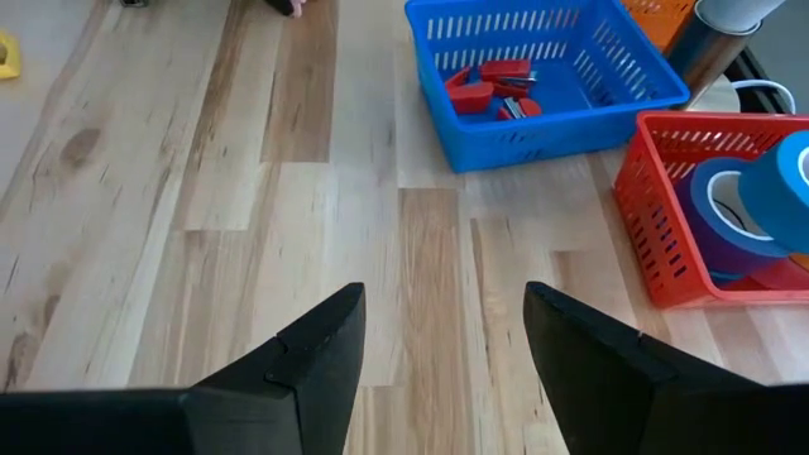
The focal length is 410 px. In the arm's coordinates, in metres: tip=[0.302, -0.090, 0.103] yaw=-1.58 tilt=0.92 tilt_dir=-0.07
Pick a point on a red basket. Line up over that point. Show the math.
Red basket: pixel (680, 138)
Spot straight below the gripper: (414, 383)
Gap right in the picture ≈ 0.159 m
Gap up in the picture ≈ 0.135 m
Picture right, in the arm's axes = (cos(yaw), sin(yaw)) = (cos(-1.58), sin(-1.58)) = (-0.009, -1.000)
Picture up, in the arm's axes = (-sin(yaw), cos(yaw)) = (1.000, -0.009)
Move = gap right × picture right + gap up × picture up = 0.159 × (-0.009, -1.000) + 0.135 × (1.000, -0.009) = (0.134, -0.160) m
Target = tip + move = (0.302, -0.090) + (0.134, -0.160) = (0.436, -0.250) m
Length of the move = √(0.134² + (-0.160)²) = 0.209 m
Lined up before moving (within 0.02 m)? 0.209 ≥ 0.02, so no
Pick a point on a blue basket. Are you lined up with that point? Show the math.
Blue basket: pixel (608, 77)
Spot straight below the gripper: (414, 383)
Gap right in the picture ≈ 0.139 m
Gap up in the picture ≈ 0.207 m
Picture right, in the arm's axes = (cos(yaw), sin(yaw)) = (cos(-1.58), sin(-1.58)) = (-0.009, -1.000)
Picture up, in the arm's axes = (-sin(yaw), cos(yaw)) = (1.000, -0.009)
Move = gap right × picture right + gap up × picture up = 0.139 × (-0.009, -1.000) + 0.207 × (1.000, -0.009) = (0.206, -0.141) m
Target = tip + move = (0.302, -0.090) + (0.206, -0.141) = (0.508, -0.231) m
Length of the move = √(0.206² + (-0.141)²) = 0.250 m
Lined up (within 0.02 m)? 0.250 ≥ 0.02, so no
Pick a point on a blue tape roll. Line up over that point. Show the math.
Blue tape roll: pixel (774, 182)
Spot straight below the gripper: (414, 383)
Gap right in the picture ≈ 0.169 m
Gap up in the picture ≈ 0.081 m
Picture right, in the arm's axes = (cos(yaw), sin(yaw)) = (cos(-1.58), sin(-1.58)) = (-0.009, -1.000)
Picture up, in the arm's axes = (-sin(yaw), cos(yaw)) = (1.000, -0.009)
Move = gap right × picture right + gap up × picture up = 0.169 × (-0.009, -1.000) + 0.081 × (1.000, -0.009) = (0.079, -0.170) m
Target = tip + move = (0.302, -0.090) + (0.079, -0.170) = (0.381, -0.260) m
Length of the move = √(0.079² + (-0.170)²) = 0.187 m
Lined up before moving (within 0.02 m)? 0.187 ≥ 0.02, so no
